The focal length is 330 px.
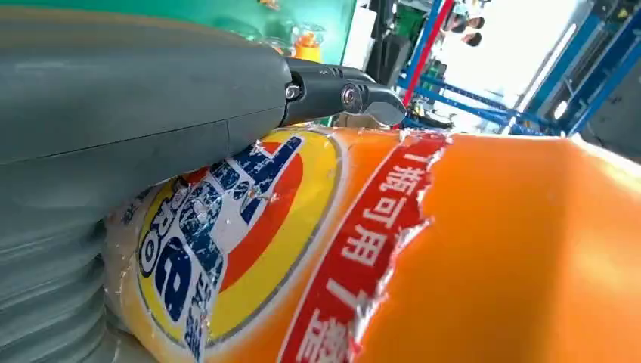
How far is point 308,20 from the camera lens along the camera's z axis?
61.3 cm

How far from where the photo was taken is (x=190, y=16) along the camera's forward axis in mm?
354
